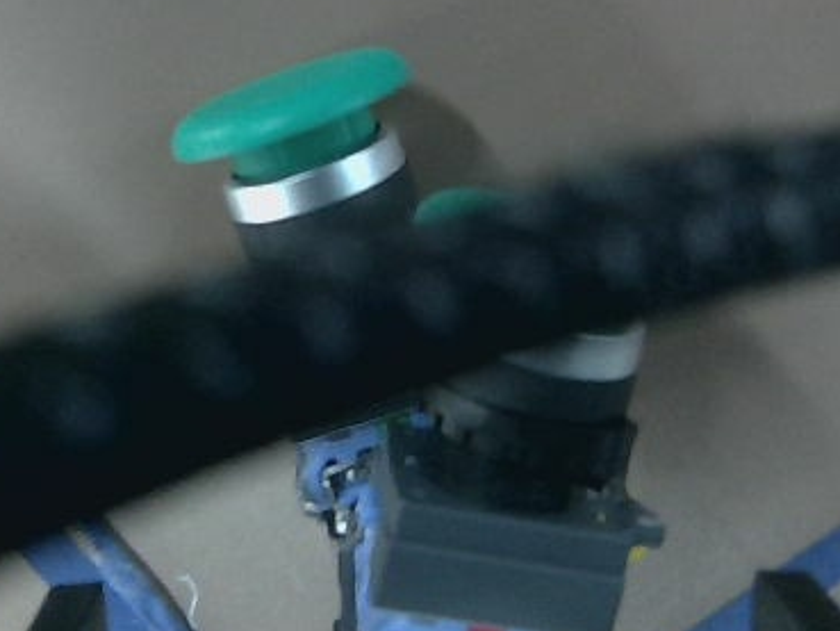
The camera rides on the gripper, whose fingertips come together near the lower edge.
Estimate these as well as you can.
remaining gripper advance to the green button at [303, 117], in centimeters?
0.6 centimeters or so.
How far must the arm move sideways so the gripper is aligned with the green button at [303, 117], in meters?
0.018 meters to the left, approximately.
